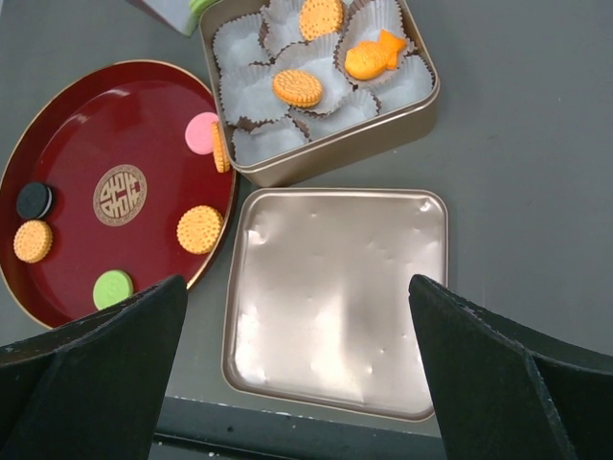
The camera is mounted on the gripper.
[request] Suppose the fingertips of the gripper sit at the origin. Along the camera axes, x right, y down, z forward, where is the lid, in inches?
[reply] 1.1, 2.7, 6.9
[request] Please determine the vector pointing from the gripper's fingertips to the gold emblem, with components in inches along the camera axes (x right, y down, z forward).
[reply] -8.0, -2.5, 10.4
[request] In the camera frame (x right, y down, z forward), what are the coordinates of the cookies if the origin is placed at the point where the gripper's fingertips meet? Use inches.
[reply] -0.2, -6.3, 8.2
